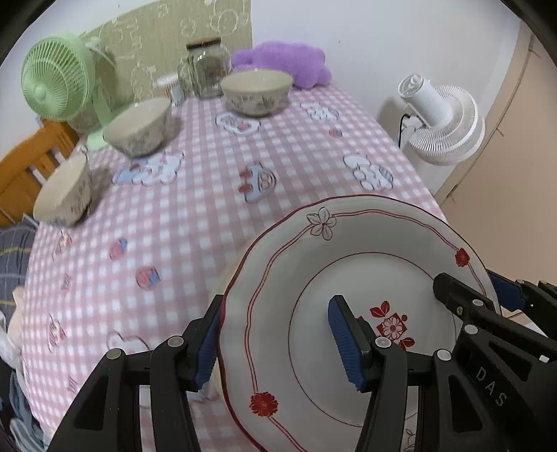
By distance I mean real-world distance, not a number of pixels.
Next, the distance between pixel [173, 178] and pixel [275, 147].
I get 0.154 m.
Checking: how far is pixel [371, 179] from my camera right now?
Somewhere near 0.284 m.
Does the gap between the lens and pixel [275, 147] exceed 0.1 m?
yes
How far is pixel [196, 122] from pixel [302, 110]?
Around 0.199 m, point to point.
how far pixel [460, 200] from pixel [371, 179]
~1.076 m
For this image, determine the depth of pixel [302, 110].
Maybe 0.379 m.
